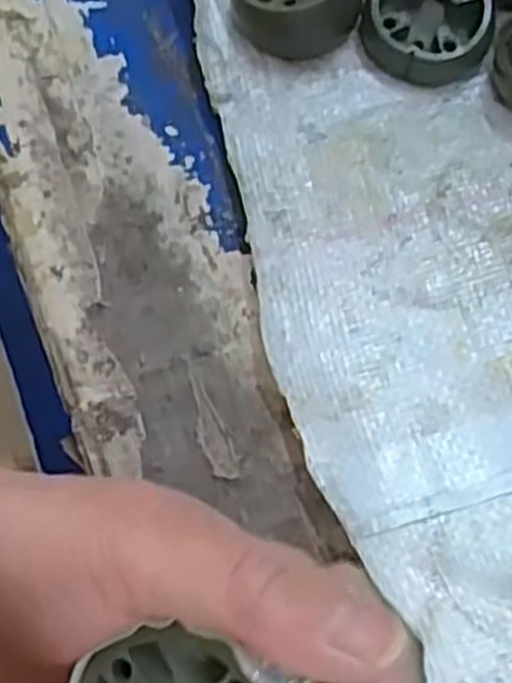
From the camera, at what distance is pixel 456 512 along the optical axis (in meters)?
0.280

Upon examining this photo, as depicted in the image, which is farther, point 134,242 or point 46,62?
point 46,62

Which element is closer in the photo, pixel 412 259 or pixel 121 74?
pixel 412 259

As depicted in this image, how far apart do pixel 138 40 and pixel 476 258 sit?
6.81 inches

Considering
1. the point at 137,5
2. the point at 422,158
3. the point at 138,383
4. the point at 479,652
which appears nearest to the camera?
the point at 479,652

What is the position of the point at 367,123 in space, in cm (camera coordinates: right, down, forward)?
(4.6, -8.8, 34.5)

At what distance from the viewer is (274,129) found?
346 mm

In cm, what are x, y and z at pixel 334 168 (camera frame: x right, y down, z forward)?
(3.1, -6.9, 33.6)

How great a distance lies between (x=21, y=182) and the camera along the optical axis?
13.28 inches

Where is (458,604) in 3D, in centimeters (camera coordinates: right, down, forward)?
(6.4, 8.3, 26.0)

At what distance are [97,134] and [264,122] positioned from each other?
0.068 meters

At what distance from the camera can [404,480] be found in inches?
11.26

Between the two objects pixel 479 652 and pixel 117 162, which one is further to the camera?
pixel 117 162

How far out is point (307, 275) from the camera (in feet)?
1.044

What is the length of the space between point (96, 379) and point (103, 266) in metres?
0.046

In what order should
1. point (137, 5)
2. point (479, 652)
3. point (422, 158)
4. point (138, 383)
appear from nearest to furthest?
point (479, 652), point (138, 383), point (422, 158), point (137, 5)

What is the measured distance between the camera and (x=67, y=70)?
359mm

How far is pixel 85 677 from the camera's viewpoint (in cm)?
17.7

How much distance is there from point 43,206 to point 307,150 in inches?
4.20

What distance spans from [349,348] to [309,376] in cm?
2.0

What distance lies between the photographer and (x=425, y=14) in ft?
1.175

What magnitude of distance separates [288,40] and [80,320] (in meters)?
0.146

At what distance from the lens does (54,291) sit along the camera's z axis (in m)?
0.320
